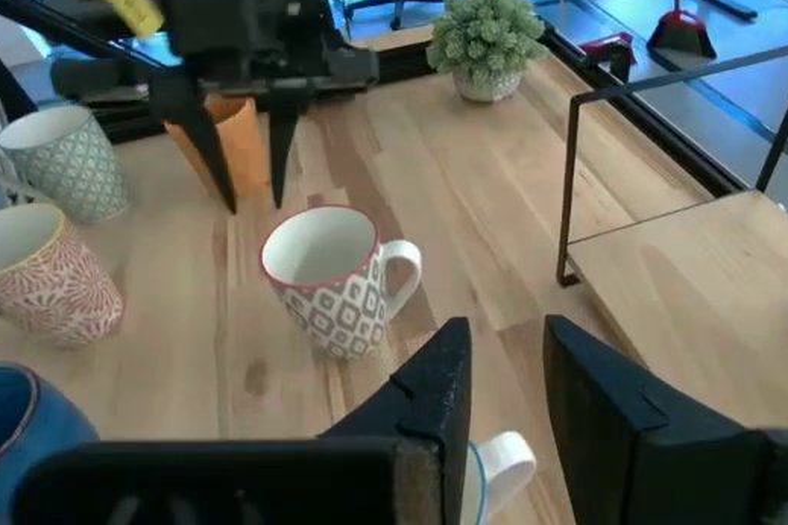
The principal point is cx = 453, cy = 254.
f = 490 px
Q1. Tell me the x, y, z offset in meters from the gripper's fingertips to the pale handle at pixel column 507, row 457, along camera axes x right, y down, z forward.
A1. (0.013, 0.085, 0.138)

